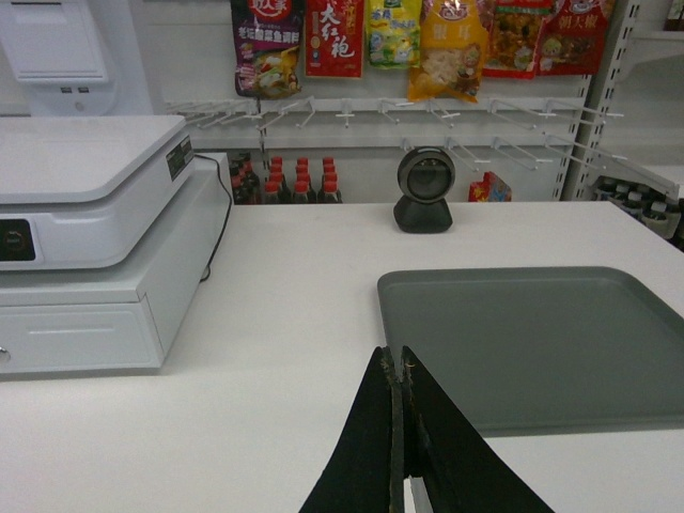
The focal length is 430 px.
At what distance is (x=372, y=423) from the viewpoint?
0.074 m

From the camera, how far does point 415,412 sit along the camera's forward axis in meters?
0.079

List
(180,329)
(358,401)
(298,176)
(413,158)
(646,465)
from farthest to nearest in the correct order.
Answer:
1. (298,176)
2. (413,158)
3. (180,329)
4. (646,465)
5. (358,401)

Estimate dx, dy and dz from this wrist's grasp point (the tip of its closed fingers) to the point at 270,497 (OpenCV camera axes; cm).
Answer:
(-7.0, 15.7, 23.0)

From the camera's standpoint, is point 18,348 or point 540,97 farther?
point 540,97

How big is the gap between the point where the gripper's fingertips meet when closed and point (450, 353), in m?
0.384

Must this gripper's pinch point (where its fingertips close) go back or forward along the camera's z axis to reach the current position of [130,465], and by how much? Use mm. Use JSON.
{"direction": "forward", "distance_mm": 252}

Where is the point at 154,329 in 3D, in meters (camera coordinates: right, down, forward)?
(-0.190, 0.063, 0.415)

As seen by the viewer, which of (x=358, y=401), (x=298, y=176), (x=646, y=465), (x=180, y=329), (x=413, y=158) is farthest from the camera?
(x=298, y=176)

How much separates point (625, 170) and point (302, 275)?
3.201 ft

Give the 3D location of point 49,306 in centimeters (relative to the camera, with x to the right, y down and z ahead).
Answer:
(-27.0, 3.7, 38.5)

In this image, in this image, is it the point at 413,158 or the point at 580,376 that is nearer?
the point at 580,376

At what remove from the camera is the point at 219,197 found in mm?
683

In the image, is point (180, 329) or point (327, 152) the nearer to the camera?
point (180, 329)

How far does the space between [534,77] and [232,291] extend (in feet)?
3.322

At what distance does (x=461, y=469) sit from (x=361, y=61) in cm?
114.0

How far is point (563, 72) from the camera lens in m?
1.108

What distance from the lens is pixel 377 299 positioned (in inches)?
21.88

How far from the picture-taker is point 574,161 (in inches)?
50.63

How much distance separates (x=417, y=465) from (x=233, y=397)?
36.7 cm

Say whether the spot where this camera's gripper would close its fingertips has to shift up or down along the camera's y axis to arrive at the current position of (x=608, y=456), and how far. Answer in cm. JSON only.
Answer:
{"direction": "down", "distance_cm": 13.9}

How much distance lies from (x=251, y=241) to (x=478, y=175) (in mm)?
819

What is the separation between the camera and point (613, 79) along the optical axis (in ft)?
3.802

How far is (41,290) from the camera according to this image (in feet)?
1.245

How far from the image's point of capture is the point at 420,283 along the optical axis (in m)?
0.577

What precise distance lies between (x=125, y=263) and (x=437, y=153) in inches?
18.41

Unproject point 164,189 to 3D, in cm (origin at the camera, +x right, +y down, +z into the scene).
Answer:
(-21.3, -8.6, 49.1)
